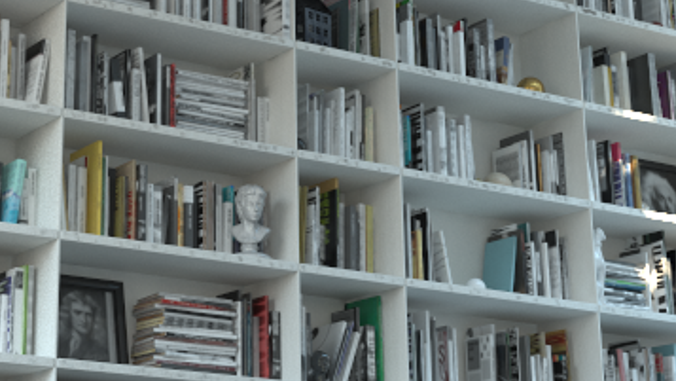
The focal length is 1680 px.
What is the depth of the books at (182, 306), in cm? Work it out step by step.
Edge pixels: (134, 304), (235, 304)
Physical size ~ 31.6 cm
Size in the image = 235 - 134 = 101 px
Depth = focal length * physical size / size in the image = 1680 * 31.6 / 101 = 525.6 cm
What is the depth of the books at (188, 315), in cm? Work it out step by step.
Edge pixels: (133, 313), (234, 316)
Physical size ~ 31.4 cm
Size in the image = sqrt((234 - 133)**2 + (316 - 313)**2) = 101 px
Depth = focal length * physical size / size in the image = 1680 * 31.4 / 101 = 522.3 cm
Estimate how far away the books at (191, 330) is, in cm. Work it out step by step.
Edge pixels: (135, 327), (235, 335)
Physical size ~ 31.2 cm
Size in the image = sqrt((235 - 135)**2 + (335 - 327)**2) = 100 px
Depth = focal length * physical size / size in the image = 1680 * 31.2 / 100 = 524.2 cm
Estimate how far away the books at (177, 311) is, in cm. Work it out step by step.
Edge pixels: (132, 311), (234, 312)
Physical size ~ 31.9 cm
Size in the image = sqrt((234 - 132)**2 + (312 - 311)**2) = 102 px
Depth = focal length * physical size / size in the image = 1680 * 31.9 / 102 = 525.4 cm
